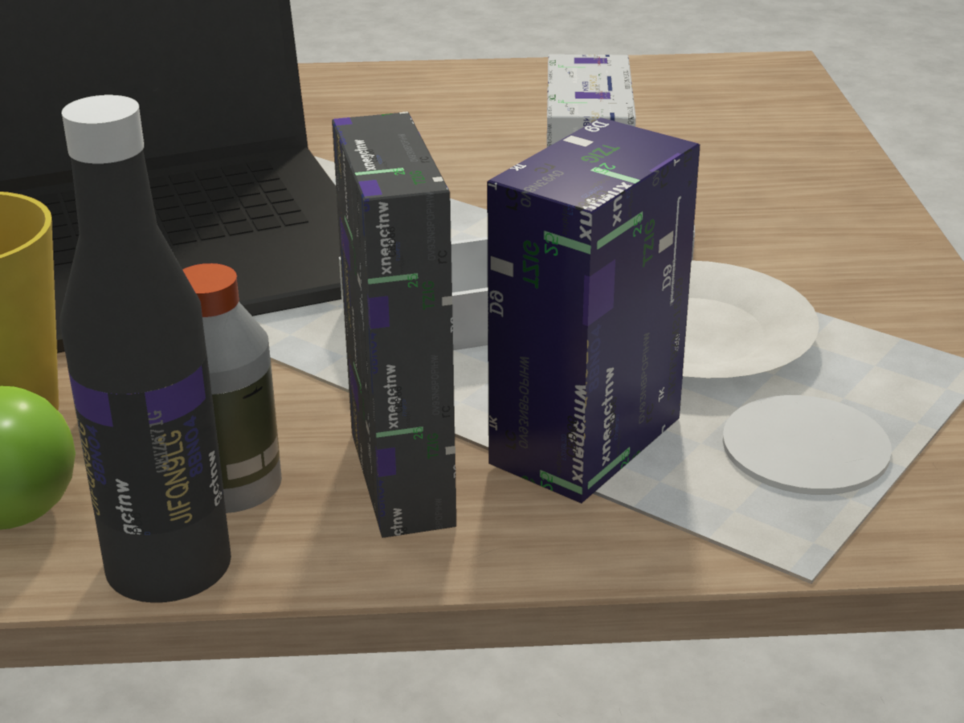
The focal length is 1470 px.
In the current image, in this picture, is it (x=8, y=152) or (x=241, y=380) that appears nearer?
(x=241, y=380)

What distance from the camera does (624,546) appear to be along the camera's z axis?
716 millimetres

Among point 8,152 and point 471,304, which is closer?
point 471,304

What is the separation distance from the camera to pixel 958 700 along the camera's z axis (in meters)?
1.466

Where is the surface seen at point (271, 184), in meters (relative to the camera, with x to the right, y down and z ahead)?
(-0.150, -0.126, 1.044)

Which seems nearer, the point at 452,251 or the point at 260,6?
the point at 452,251

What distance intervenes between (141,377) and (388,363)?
11.3cm

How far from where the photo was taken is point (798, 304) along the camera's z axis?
889 mm

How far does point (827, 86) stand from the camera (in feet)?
4.079

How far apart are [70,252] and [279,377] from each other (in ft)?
0.653

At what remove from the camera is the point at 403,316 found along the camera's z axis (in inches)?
26.02

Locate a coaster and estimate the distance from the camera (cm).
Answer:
[806,445], 77.7 cm

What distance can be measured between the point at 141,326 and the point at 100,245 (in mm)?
37

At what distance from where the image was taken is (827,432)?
0.788m

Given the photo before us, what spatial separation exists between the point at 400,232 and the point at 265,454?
160 millimetres

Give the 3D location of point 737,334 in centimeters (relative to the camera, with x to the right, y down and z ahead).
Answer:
(15.2, -1.6, 87.7)

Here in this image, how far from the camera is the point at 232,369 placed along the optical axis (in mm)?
701

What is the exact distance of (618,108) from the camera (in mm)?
1001
